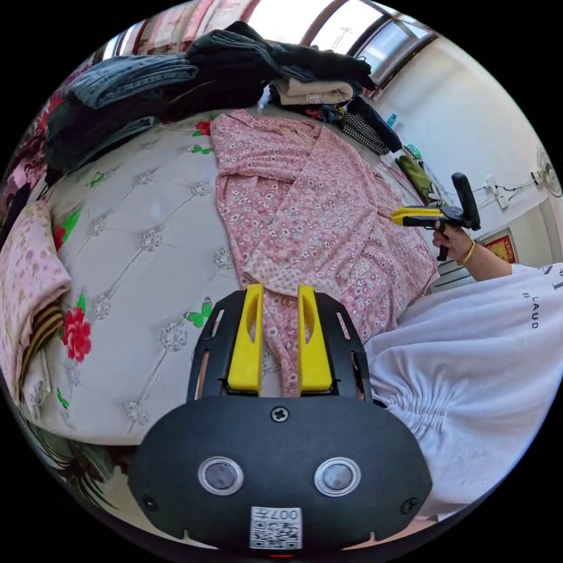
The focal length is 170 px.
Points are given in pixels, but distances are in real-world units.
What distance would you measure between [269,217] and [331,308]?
8.12 inches

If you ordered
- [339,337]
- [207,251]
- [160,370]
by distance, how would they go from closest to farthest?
1. [339,337]
2. [160,370]
3. [207,251]

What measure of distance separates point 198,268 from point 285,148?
1.065ft

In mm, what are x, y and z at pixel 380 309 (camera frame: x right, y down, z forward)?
(180, 42, 276)

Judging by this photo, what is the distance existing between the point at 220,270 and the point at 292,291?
101 millimetres

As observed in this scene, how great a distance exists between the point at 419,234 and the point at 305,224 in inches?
18.69

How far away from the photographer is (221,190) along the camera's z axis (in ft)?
0.765

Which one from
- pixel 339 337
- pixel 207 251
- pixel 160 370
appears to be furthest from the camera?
pixel 207 251

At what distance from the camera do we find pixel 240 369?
0.066m

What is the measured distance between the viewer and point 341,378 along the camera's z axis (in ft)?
0.207

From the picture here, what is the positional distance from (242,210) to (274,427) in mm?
260

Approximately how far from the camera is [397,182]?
56.1 cm

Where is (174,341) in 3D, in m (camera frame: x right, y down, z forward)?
(-0.133, 0.067, 0.170)

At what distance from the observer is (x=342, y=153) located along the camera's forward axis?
399 millimetres

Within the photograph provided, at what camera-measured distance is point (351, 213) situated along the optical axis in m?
0.313

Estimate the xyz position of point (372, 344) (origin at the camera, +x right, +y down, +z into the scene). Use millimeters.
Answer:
(157, 102, 259)

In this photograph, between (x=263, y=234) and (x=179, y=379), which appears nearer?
(x=179, y=379)

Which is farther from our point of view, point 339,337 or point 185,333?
point 185,333

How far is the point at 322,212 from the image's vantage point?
0.941 feet

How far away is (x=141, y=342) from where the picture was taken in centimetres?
15.5

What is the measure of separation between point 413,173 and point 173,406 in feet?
4.097

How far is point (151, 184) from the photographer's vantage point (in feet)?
0.686
